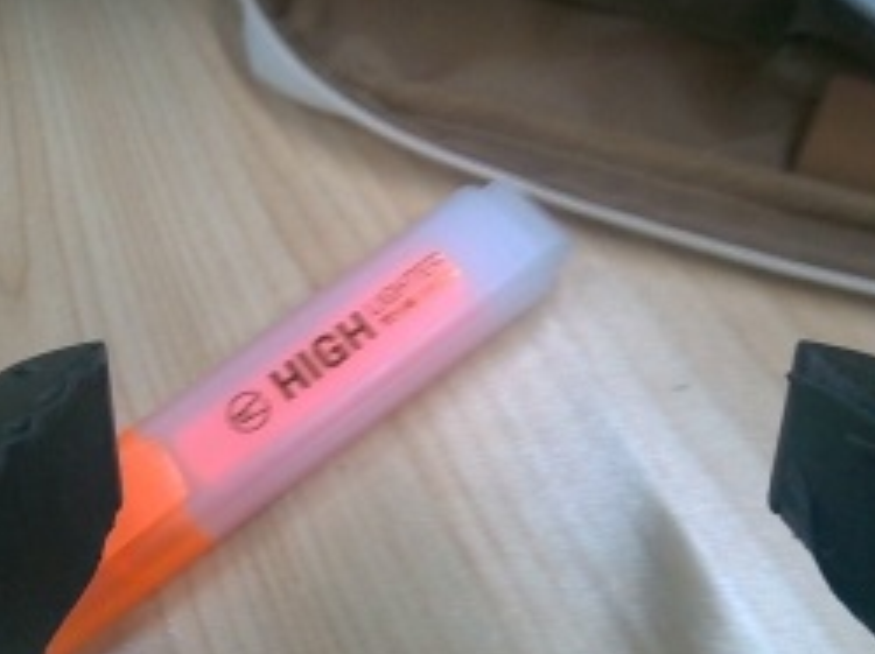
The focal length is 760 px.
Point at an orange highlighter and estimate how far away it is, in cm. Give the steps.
Pixel: (337, 361)
Edges: (232, 362), (312, 468)
Apparent span = sqrt((312 - 232)^2 + (468 - 362)^2) = 133 px
Real span ≈ 2.3 cm
Depth = focal length * real span / apparent span = 760 * 2.3 / 133 = 13.1 cm
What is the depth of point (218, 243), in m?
0.158
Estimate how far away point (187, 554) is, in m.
0.125
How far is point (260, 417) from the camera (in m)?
0.127
